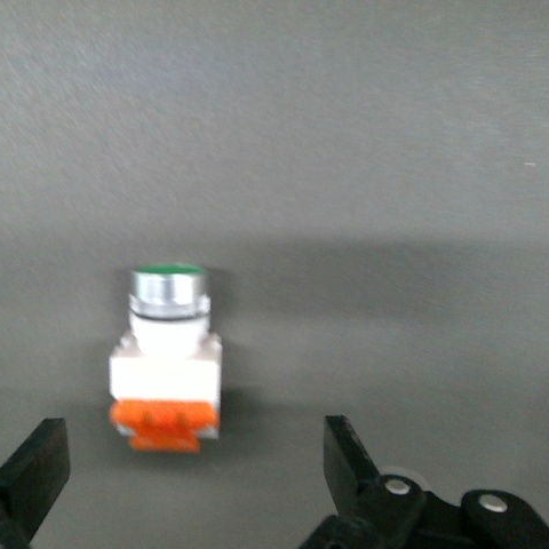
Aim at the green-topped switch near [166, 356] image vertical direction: up
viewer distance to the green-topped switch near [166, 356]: 153 mm
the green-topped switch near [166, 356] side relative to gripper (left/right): left
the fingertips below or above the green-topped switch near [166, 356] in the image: below
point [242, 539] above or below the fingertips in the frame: below
